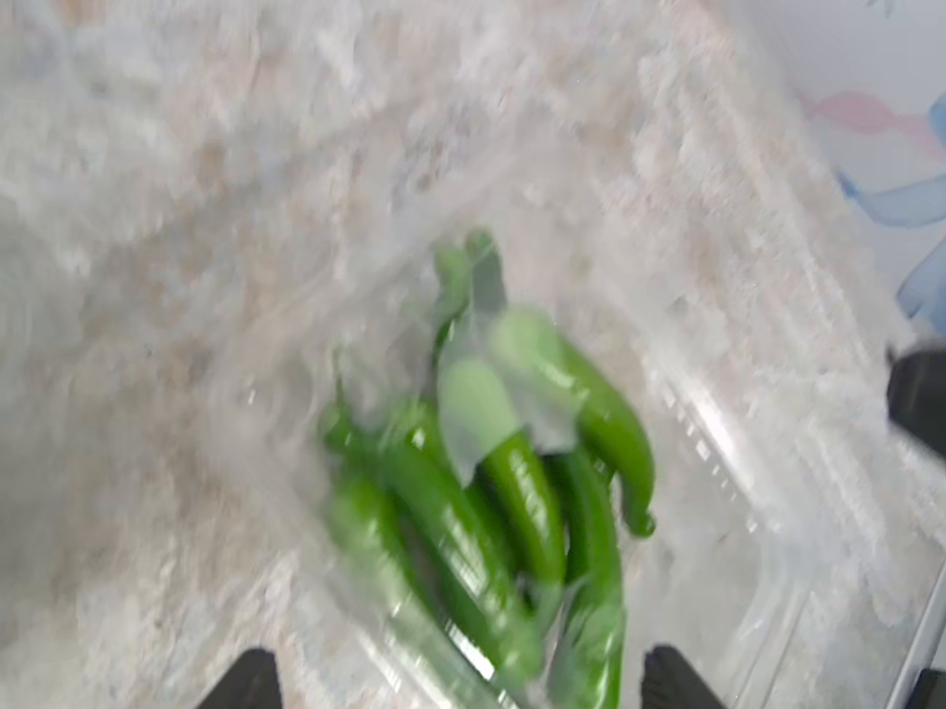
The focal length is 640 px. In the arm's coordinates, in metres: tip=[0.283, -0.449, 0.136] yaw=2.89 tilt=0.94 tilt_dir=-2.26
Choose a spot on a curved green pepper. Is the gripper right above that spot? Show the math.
Curved green pepper: at (588, 660)
Where the gripper would land: (270, 617)
Error right in the image ≈ 0.086 m
Error up in the image ≈ -0.013 m
Image right, in the arm's axes = (cos(yaw), sin(yaw)) = (cos(2.89), sin(2.89)) = (-0.969, 0.249)
Image up, in the arm's axes = (-sin(yaw), cos(yaw)) = (-0.249, -0.969)
Move = error right · image right + error up · image up = 0.086 · (-0.969, 0.249) + (-0.013) · (-0.249, -0.969) = (-0.080, 0.034) m
New position = tip + move = (0.283, -0.449) + (-0.080, 0.034) = (0.203, -0.415) m
Length of the move = √((-0.080)² + 0.034²) = 0.087 m
Lined up (within 0.02 m)? 0.087 ≥ 0.02, so no
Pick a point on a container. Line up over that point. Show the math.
Container: at (710, 576)
Where the gripper would land: (270, 617)
Error right in the image ≈ 0.186 m
Error up in the image ≈ 0.008 m
Image right, in the arm's axes = (cos(yaw), sin(yaw)) = (cos(2.89), sin(2.89)) = (-0.969, 0.249)
Image up, in the arm's axes = (-sin(yaw), cos(yaw)) = (-0.249, -0.969)
Move = error right · image right + error up · image up = 0.186 · (-0.969, 0.249) + 0.008 · (-0.249, -0.969) = (-0.182, 0.039) m
New position = tip + move = (0.283, -0.449) + (-0.182, 0.039) = (0.101, -0.410) m
Length of the move = √((-0.182)² + 0.039²) = 0.186 m
Already lined up (within 0.02 m)? 0.186 ≥ 0.02, so no
